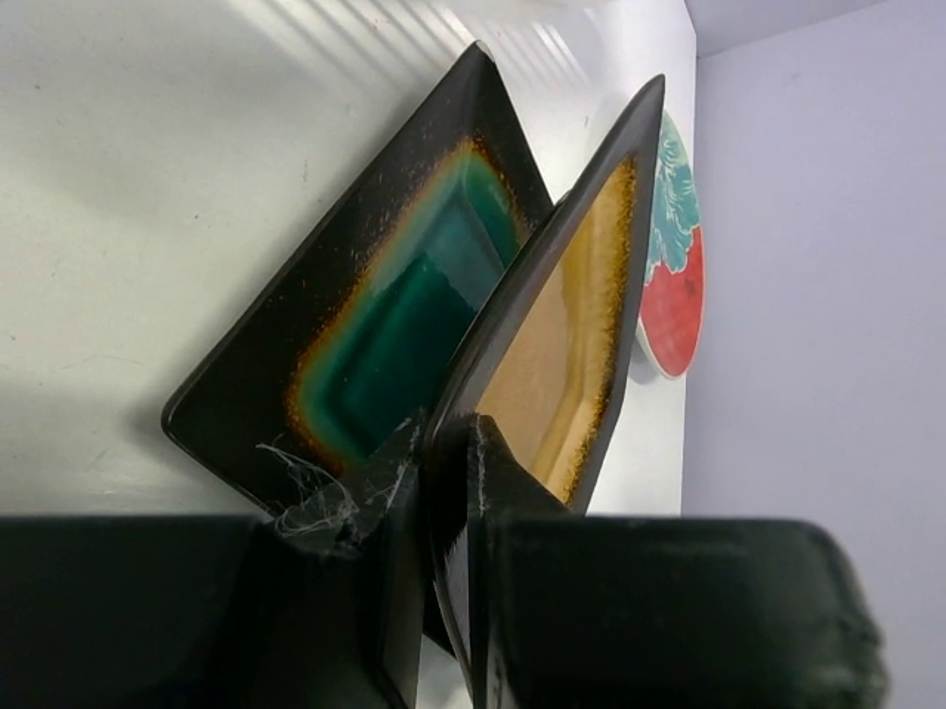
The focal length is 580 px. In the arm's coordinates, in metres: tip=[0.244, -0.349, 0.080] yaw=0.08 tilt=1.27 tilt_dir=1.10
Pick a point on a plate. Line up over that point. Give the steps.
Plate: at (343, 346)
Going straight down, the gripper lands at: (312, 420)
Gap right in the picture ≈ 0.014 m
Gap up in the picture ≈ 0.024 m
Picture right, in the arm's axes = (cos(yaw), sin(yaw)) = (cos(0.08), sin(0.08)) = (0.997, 0.080)
Picture up, in the arm's axes = (-sin(yaw), cos(yaw)) = (-0.080, 0.997)
Move = gap right × picture right + gap up × picture up = 0.014 × (0.997, 0.080) + 0.024 × (-0.080, 0.997) = (0.012, 0.025) m
Goal = tip + move = (0.244, -0.349) + (0.012, 0.025) = (0.256, -0.324) m
Distance to move = √(0.012² + 0.025²) = 0.028 m
Lined up already (within 0.02 m)? 0.028 ≥ 0.02, so no
